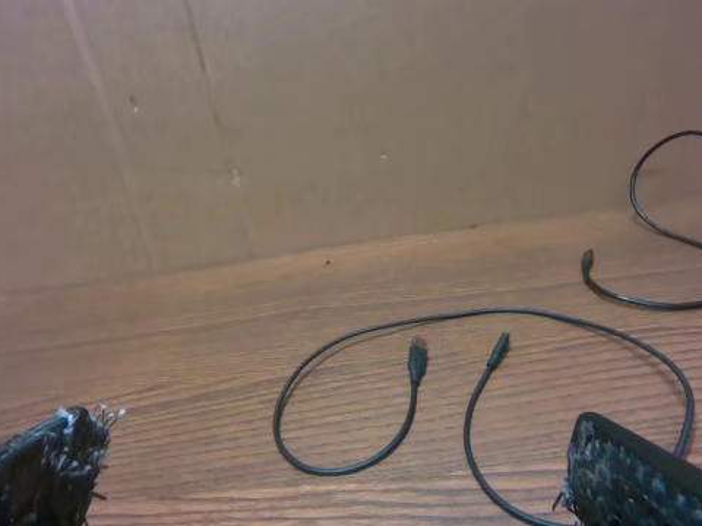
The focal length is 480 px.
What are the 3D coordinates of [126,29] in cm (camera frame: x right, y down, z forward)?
(-26.1, -27.1, 53.9)

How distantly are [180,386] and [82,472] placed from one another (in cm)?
36.2

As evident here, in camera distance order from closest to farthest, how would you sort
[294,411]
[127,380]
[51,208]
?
[294,411] → [127,380] → [51,208]

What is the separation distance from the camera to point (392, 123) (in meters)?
0.57

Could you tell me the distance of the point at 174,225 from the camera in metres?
0.64

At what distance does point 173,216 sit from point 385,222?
0.29 meters

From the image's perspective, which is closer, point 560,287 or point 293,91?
point 560,287

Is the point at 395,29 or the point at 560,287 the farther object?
the point at 395,29

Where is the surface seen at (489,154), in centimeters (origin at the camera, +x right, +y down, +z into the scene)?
(17.0, -13.4, 58.6)

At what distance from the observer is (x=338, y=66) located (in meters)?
0.55

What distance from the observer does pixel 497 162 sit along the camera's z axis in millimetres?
591

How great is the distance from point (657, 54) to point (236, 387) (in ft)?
1.88

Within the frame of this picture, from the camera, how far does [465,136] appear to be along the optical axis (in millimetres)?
578

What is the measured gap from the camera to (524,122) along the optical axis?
568 mm

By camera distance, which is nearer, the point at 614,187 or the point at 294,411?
the point at 294,411

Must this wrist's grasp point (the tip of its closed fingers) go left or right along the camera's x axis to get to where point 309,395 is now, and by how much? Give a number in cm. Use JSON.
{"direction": "left", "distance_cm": 3.2}

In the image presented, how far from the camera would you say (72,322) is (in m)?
0.57

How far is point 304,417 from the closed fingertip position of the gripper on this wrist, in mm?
282

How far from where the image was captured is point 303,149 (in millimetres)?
592

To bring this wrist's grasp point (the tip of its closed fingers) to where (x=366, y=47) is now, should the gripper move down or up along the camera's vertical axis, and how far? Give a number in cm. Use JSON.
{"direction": "up", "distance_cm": 28.1}

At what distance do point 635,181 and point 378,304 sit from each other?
0.37 metres

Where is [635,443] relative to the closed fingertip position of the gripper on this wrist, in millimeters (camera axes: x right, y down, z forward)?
(49, -5, -17)

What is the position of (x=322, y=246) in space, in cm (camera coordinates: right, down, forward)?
(-3.9, -2.3, 64.6)

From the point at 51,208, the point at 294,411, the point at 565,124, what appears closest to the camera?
the point at 294,411

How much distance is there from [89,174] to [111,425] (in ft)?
1.21

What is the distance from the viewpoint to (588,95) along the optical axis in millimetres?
552

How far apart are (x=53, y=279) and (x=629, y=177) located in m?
0.80
